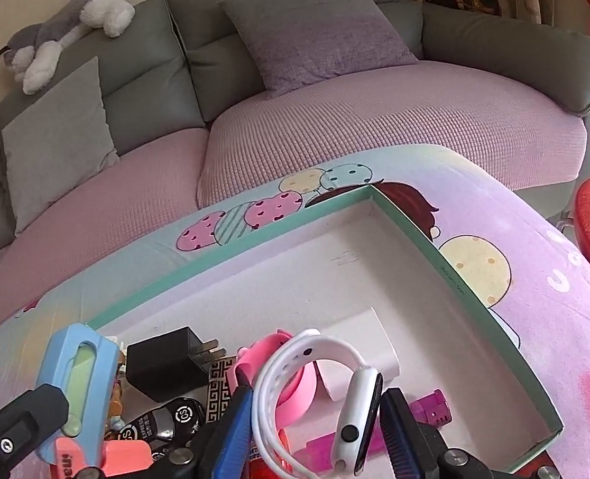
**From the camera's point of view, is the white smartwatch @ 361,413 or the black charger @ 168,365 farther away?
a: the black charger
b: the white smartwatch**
a

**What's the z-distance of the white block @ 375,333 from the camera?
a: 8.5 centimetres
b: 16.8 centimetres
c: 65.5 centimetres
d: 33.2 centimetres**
b

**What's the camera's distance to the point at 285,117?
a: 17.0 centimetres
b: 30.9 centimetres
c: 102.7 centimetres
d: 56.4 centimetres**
d

